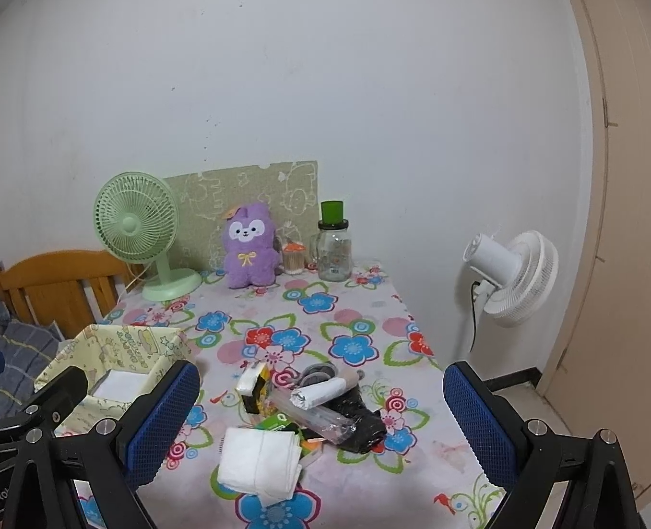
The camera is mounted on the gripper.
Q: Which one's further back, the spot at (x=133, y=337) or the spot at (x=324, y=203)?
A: The spot at (x=324, y=203).
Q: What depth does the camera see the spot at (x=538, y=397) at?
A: 41.7 in.
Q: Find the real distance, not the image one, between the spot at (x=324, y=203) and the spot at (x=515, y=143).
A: 26.5 in.
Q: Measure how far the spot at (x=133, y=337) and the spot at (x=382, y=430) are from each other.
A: 14.3 in.
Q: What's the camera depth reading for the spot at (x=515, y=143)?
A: 29.6 in.
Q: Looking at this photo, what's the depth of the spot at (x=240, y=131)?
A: 27.6 in.
